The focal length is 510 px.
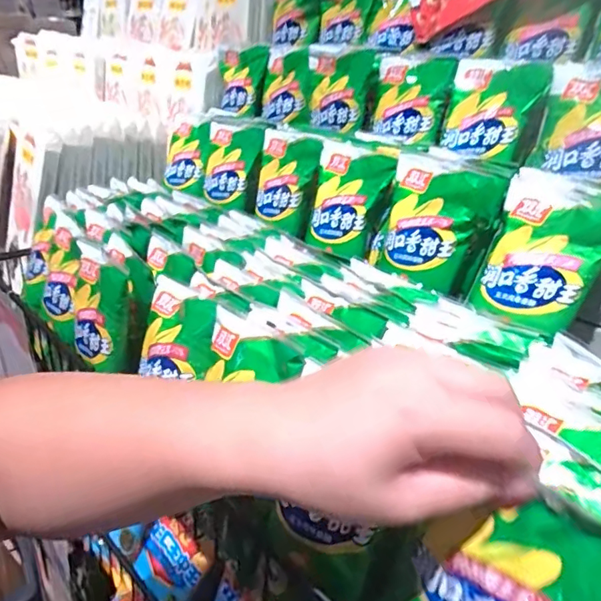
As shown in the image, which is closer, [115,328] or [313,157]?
[115,328]

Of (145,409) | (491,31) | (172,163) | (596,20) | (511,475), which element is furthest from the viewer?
(172,163)

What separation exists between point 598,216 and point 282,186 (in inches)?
14.55

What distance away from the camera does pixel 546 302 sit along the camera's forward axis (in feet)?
1.497

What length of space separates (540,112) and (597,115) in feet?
0.188

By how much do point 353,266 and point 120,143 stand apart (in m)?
0.491

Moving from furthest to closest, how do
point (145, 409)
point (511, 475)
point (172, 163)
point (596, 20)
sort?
point (172, 163) > point (596, 20) > point (145, 409) > point (511, 475)

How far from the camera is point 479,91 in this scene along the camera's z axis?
1.919ft

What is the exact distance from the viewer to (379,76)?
658mm

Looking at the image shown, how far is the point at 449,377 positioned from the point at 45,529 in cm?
24.0

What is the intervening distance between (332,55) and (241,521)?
583 millimetres

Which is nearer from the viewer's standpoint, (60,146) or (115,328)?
(115,328)

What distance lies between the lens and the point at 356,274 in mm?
528

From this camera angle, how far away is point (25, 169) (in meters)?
0.811

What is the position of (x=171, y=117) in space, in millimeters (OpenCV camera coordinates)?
(-240, -340, 937)

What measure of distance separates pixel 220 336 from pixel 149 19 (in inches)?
41.05

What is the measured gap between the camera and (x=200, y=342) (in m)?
0.455

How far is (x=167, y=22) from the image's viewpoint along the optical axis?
1.092 metres

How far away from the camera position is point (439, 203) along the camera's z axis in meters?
0.519

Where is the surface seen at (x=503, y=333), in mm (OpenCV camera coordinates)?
(177, 29, 442)

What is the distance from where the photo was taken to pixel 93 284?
0.526 metres

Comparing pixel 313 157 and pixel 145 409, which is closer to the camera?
pixel 145 409

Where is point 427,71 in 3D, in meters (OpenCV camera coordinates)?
(0.157, -0.282, 0.623)
